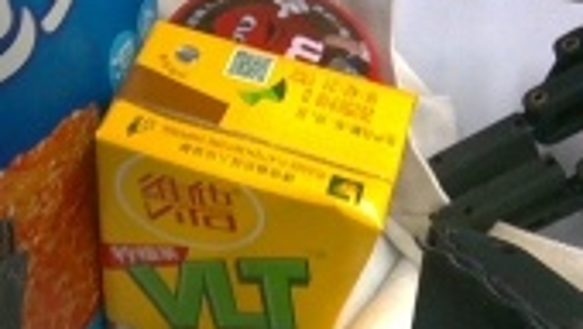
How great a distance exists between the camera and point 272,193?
0.513ft

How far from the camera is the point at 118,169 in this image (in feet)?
0.534

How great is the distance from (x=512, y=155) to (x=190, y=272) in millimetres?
120

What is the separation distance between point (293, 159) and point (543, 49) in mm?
237

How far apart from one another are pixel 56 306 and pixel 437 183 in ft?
0.420

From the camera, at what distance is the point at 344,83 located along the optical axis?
0.580ft

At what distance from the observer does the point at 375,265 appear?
0.252 metres

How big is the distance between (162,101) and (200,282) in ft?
0.164

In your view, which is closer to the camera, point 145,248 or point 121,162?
point 121,162

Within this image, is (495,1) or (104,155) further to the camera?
(495,1)

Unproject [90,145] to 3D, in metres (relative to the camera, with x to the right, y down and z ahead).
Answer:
(-0.048, -0.005, 0.174)

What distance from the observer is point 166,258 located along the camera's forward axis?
18.5 centimetres

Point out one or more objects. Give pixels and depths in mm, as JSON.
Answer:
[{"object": "yellow VLT drink carton", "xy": [245, 238], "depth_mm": 171}, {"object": "red-lidded tub", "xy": [282, 11], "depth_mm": 241}]

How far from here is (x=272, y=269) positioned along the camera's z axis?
0.177 meters

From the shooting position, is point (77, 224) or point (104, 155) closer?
point (104, 155)

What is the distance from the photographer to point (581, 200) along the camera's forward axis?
0.240 m

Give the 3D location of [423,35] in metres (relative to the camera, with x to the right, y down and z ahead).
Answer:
(0.057, -0.057, 0.361)

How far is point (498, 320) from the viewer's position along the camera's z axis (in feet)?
0.286
